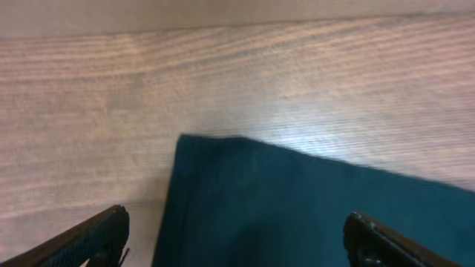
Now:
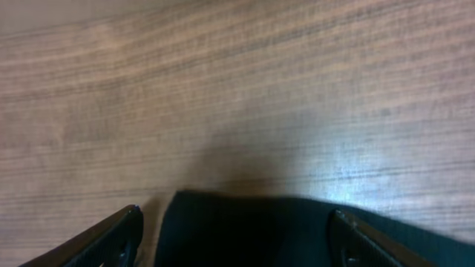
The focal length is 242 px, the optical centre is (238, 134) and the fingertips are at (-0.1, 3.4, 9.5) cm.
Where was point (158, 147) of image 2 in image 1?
[168, 113]
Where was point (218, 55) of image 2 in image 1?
[201, 62]
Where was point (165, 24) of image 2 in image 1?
[168, 40]
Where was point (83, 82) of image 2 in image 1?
[117, 73]
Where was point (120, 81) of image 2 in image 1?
[141, 74]
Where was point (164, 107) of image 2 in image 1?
[170, 91]
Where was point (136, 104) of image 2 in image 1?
[153, 89]
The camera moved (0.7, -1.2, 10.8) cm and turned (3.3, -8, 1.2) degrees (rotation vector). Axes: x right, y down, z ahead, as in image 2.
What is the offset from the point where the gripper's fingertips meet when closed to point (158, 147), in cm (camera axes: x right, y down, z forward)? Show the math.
Match in image 1: (168, 113)
Lens distortion: small
Without the rotation = (168, 113) rotated by (-3.3, 8, -1.2) degrees = (203, 128)
Shift in x = 203 - 158 = 45 px
Pixels from centre = 203 - 238 = -35 px
Depth = (focal length * move right - pixels from centre * move ahead) / shift = (242 * 0.7 - (-35) * 10.8) / 45 = (169.4 - (-378)) / 45 = 547.4 / 45 = 12.2 cm
Right of the camera = (x - centre x) * depth / focal length = (158 - 238) * 12.2 / 242 = -4.0 cm
Down from the camera = (y - centre y) * depth / focal length = (147 - 134) * 12.2 / 242 = 0.7 cm
From the fingertips = (right, down, depth) - fingertips = (-4.0, 0.7, 12.2) - (-0.1, 3.4, 9.5) = (-3.9, -2.7, 2.7) cm
Would the fingertips close on that exact spot? no
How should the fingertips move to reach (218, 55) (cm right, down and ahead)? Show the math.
Match in image 1: (201, 62)
Lens distortion: small
Without the rotation = (201, 62) rotated by (-3.3, 8, -1.2) degrees = (234, 78)
Shift in y = 78 - 55 = 23 px
Pixels from centre = 78 - 134 = -56 px
Depth = (focal length * move down - pixels from centre * move ahead) / shift = (242 * (-1.2) - (-56) * 10.8) / 23 = (-290.4 - (-604.8)) / 23 = 314.4 / 23 = 13.7 cm
Right of the camera = (x - centre x) * depth / focal length = (218 - 238) * 13.7 / 242 = -1.1 cm
Down from the camera = (y - centre y) * depth / focal length = (55 - 134) * 13.7 / 242 = -4.5 cm
From the fingertips = (right, down, depth) - fingertips = (-1.1, -4.5, 13.7) - (-0.1, 3.4, 9.5) = (-1.0, -7.9, 4.2) cm
Would the fingertips close on that exact spot? no
